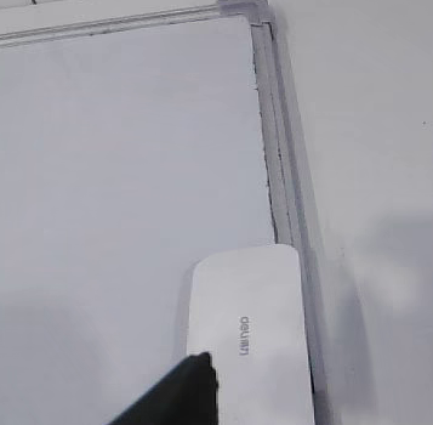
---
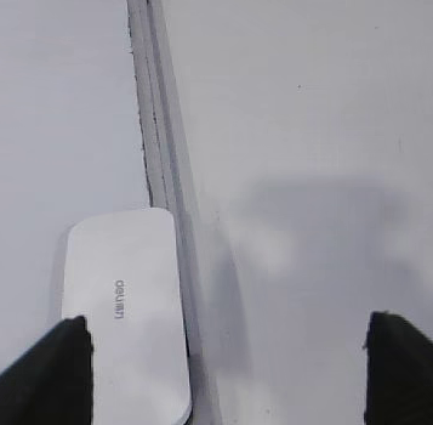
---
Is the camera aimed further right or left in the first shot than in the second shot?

Left

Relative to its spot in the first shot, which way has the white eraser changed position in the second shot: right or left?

Left

